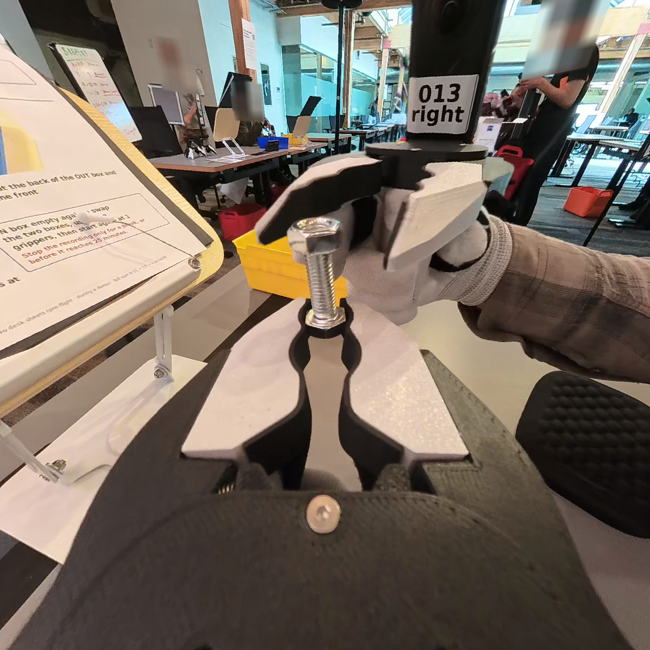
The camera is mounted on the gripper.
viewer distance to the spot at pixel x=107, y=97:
1.170 meters
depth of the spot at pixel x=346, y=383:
0.081 meters
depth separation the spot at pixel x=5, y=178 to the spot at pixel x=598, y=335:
0.033 meters
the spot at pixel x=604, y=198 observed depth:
3.343 meters
